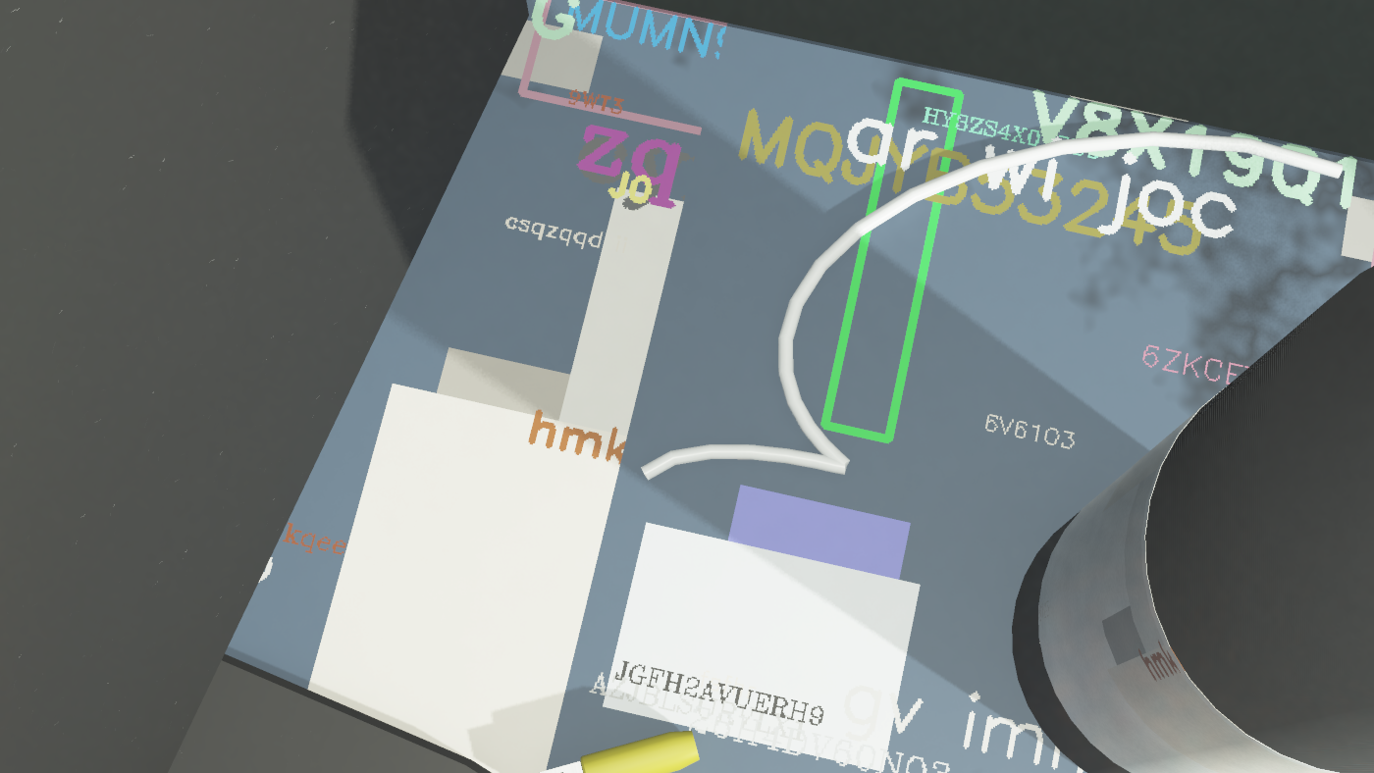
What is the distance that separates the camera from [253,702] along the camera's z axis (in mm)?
511

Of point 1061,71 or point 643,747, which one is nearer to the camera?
point 643,747

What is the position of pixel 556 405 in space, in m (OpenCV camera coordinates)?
(-0.039, 0.006, 0.543)

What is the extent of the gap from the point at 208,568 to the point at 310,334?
56 millimetres

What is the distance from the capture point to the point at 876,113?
56.7cm

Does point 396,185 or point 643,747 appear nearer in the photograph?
point 396,185

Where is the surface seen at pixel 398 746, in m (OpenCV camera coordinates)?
(-0.080, 0.100, 0.509)

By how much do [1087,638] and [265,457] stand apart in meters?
0.196

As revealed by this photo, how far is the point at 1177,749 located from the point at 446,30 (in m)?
0.234

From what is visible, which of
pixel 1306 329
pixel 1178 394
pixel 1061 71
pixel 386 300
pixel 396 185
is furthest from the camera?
pixel 1061 71

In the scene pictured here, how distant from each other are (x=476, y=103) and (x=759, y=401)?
0.434ft

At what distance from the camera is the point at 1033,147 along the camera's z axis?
1.838 ft

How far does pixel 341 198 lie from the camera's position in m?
0.391

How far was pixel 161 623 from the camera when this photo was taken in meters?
0.386

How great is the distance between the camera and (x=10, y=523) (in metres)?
0.294

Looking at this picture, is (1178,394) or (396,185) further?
(1178,394)

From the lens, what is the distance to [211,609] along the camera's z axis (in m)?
0.417

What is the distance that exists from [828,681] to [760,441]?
2.86 inches

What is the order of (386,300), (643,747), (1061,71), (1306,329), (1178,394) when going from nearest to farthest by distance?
(1306,329), (386,300), (643,747), (1178,394), (1061,71)

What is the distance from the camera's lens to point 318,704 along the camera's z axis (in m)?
0.511

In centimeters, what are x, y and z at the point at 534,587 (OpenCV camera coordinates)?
(-4.4, 5.8, 53.0)

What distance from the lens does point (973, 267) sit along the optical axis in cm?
55.5

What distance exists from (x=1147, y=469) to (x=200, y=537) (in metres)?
0.204
